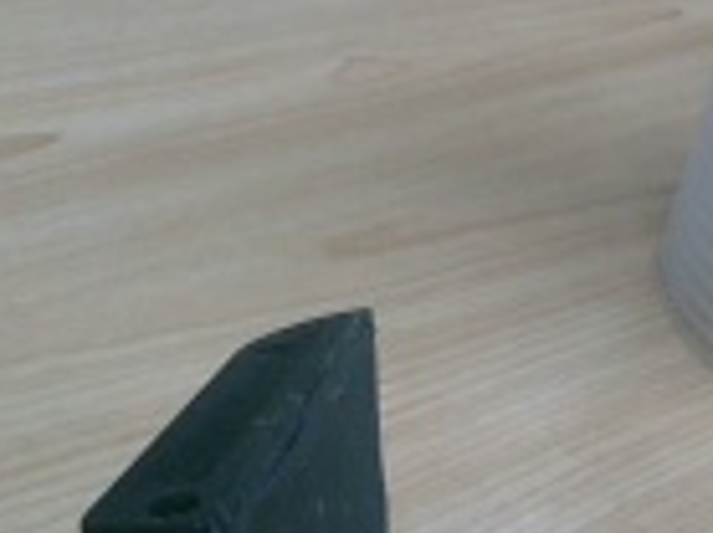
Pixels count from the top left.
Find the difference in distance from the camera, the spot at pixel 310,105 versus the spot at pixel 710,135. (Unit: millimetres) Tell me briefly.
It's 67 mm farther away.

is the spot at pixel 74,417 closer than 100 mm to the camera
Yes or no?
no

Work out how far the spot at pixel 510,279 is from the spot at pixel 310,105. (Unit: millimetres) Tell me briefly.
~70 mm

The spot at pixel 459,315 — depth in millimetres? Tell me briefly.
217 mm or so.

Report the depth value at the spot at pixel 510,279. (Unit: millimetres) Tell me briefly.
About 226 mm.

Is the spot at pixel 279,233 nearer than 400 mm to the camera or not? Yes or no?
yes

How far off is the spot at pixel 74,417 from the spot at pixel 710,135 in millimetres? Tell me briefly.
They're about 120 mm apart.

